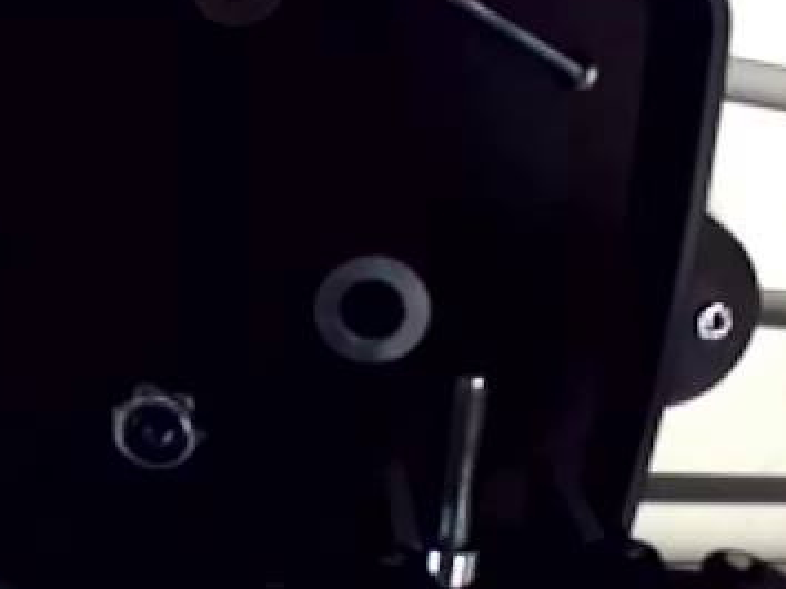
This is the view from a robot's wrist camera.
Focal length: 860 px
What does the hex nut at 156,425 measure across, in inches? 0.8 inches
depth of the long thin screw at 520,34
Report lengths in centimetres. 14.1 centimetres
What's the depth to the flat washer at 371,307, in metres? 0.170 metres
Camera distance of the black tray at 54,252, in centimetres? 16.4 centimetres
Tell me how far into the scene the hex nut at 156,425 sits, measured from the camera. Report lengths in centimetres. 17.9 centimetres
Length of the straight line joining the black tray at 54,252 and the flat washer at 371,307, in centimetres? 6.5 centimetres
